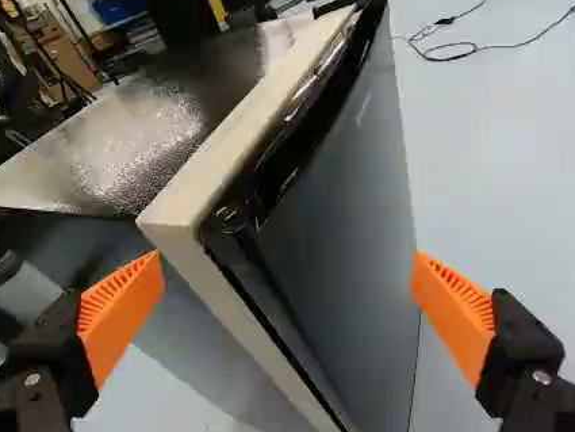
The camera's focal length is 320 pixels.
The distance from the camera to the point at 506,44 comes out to 76.5 inches.
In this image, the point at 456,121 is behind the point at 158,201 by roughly 51.4 inches.
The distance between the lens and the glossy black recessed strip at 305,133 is 9.9 inches.
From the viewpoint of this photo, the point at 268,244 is 7.7 inches away.
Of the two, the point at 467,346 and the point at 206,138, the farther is the point at 206,138.
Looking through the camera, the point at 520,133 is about 52.4 inches away.
